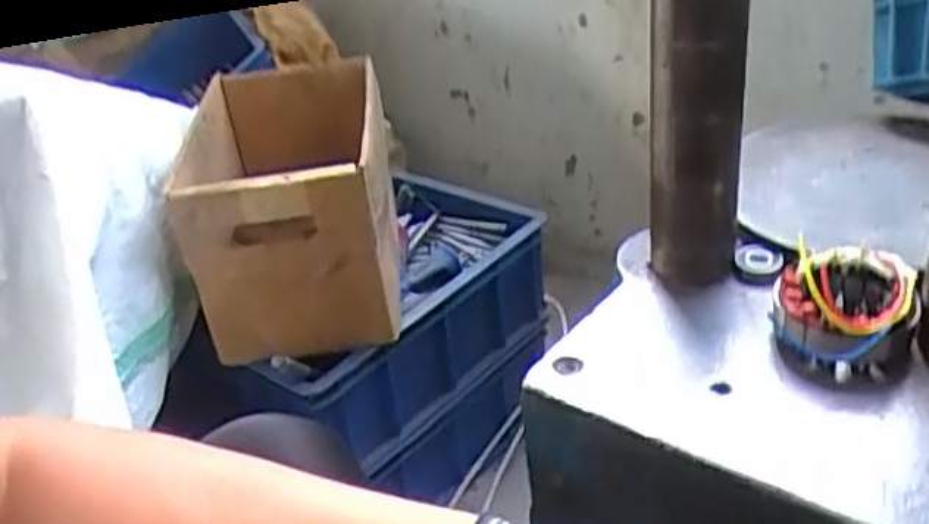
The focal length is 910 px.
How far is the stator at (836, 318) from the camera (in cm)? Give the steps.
Opposite edges: (770, 312), (921, 311)
Real span ≈ 10.0 cm
Apparent span = √((921 - 770)² + (312 - 311)²) = 151 px
Distance = focal length · real span / apparent span = 910 · 10.0 / 151 = 60.3 cm
